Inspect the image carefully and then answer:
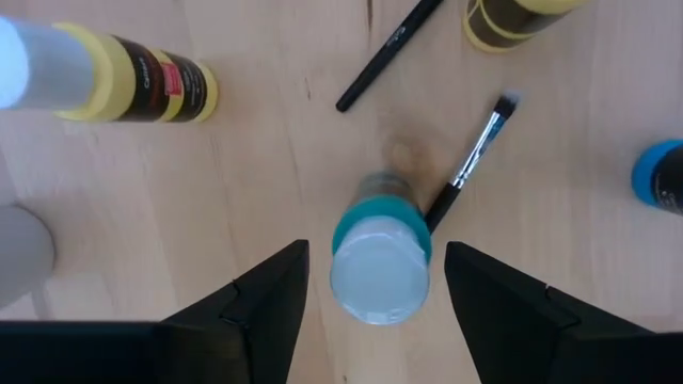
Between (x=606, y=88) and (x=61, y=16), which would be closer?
(x=606, y=88)

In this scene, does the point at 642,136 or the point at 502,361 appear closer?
the point at 502,361

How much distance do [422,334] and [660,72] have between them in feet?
0.581

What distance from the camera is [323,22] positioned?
17.5cm

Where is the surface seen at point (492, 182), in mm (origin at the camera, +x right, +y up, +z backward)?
(77, 7, -179)

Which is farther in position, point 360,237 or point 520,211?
point 520,211

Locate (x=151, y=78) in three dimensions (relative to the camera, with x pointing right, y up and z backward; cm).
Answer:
(-7.7, 4.6, -13.6)

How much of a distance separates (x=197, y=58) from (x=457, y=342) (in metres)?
0.217

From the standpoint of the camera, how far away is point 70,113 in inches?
4.56

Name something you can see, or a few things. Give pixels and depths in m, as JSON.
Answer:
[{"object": "white cap", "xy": [380, 261], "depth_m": 0.091}, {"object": "blue cap", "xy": [656, 175], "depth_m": 0.154}, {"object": "yellow bottle", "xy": [127, 86], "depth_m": 0.125}, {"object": "brush", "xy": [469, 160], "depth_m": 0.176}]

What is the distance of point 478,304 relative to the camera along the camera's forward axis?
0.276 ft

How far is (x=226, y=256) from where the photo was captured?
0.208 m

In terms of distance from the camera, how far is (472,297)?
0.286 feet

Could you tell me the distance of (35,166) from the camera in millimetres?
214

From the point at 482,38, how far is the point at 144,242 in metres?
0.220

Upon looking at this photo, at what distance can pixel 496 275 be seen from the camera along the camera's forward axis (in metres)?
0.079

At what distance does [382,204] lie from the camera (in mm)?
118

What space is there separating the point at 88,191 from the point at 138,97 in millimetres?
121
